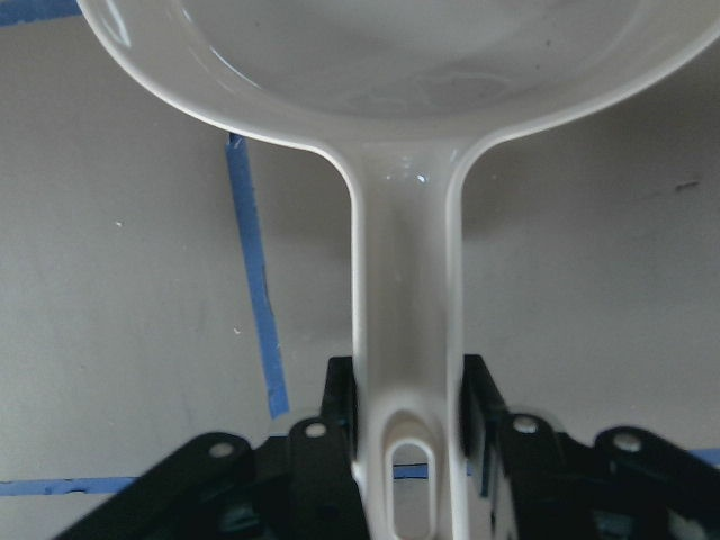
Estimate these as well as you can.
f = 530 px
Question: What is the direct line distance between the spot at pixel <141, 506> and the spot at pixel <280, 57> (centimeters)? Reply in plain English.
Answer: Approximately 16.0cm.

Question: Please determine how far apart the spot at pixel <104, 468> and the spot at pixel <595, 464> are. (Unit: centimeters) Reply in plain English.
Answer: The distance is about 27.8cm.

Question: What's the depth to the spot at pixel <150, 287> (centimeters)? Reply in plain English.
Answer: About 25.9cm from the camera.

